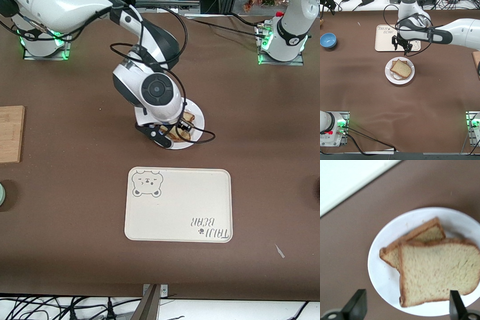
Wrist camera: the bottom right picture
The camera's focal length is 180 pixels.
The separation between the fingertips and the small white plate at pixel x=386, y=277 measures 0.181 metres.
